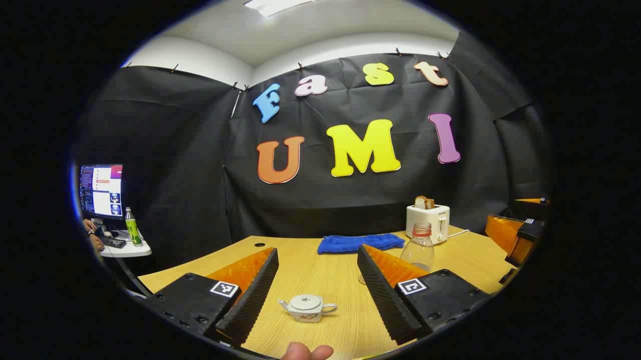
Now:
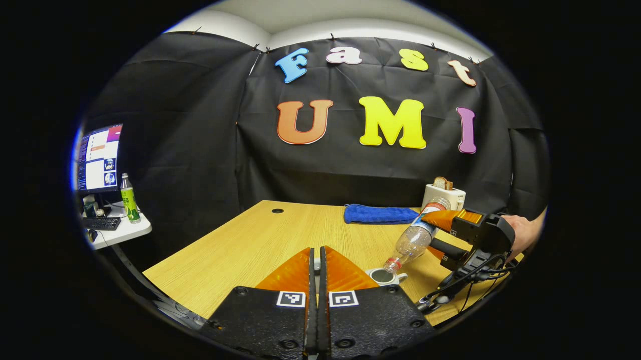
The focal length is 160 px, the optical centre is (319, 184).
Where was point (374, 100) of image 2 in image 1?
[341, 128]
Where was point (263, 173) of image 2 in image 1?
[250, 211]
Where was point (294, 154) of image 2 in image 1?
[273, 192]
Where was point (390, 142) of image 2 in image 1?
[362, 169]
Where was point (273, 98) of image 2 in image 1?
[252, 139]
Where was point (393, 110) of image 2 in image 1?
[360, 135]
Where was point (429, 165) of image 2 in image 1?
[408, 185]
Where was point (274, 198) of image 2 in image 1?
[261, 234]
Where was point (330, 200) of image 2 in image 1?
[312, 234]
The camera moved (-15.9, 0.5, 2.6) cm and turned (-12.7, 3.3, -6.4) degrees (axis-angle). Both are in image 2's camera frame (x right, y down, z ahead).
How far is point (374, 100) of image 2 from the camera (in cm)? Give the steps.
Match in image 1: (341, 128)
Lens distortion: too large to triangulate
Depth by eye ≈ 66.5 cm
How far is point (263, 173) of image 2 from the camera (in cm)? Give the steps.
Match in image 1: (250, 211)
Lens distortion: too large to triangulate
Depth by eye ≈ 84.3 cm
